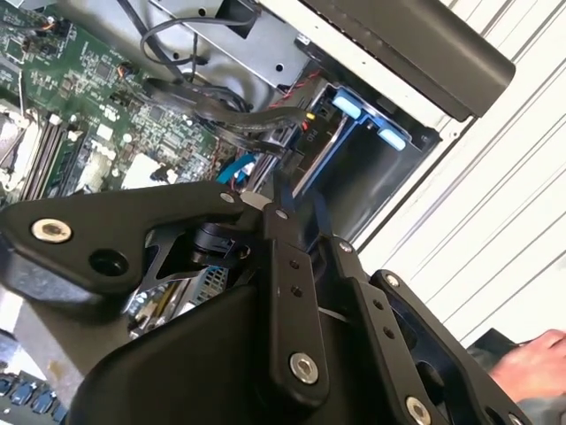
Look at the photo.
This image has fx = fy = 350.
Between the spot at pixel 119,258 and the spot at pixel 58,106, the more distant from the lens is the spot at pixel 58,106.
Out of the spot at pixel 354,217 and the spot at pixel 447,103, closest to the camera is the spot at pixel 447,103.
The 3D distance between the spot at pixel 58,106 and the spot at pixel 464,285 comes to 48.3 cm.
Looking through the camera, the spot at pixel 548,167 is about 34.6 cm away.
